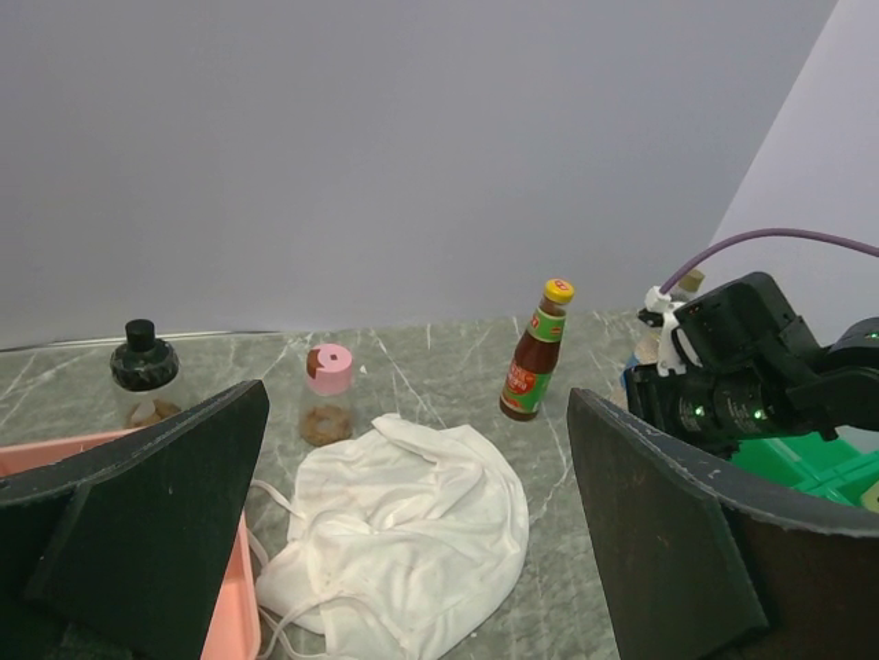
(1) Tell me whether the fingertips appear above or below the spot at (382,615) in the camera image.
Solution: Above.
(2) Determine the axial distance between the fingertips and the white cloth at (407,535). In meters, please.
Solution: ~0.091 m.
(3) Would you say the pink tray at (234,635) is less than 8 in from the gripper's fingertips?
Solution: No.
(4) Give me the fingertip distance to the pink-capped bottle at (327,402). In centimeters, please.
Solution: ~44.0 cm.
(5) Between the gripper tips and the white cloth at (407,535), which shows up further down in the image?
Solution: The white cloth at (407,535).
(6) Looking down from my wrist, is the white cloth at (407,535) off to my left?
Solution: Yes.
